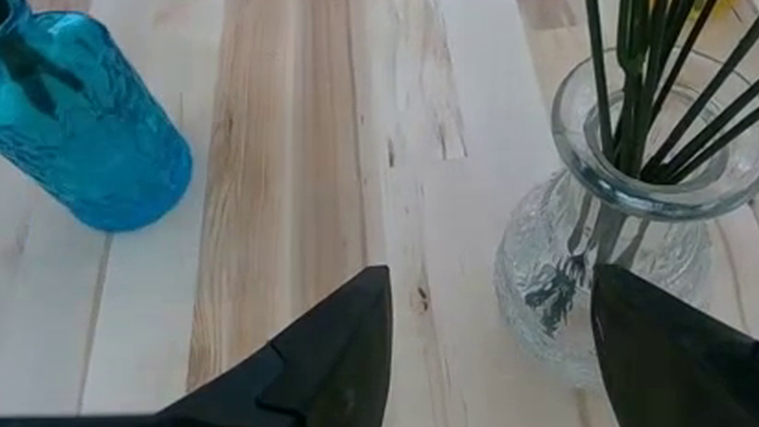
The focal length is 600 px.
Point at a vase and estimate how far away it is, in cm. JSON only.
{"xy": [48, 95], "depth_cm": 22.6}
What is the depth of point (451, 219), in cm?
28.1
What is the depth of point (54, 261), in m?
0.283
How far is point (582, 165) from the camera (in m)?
0.147
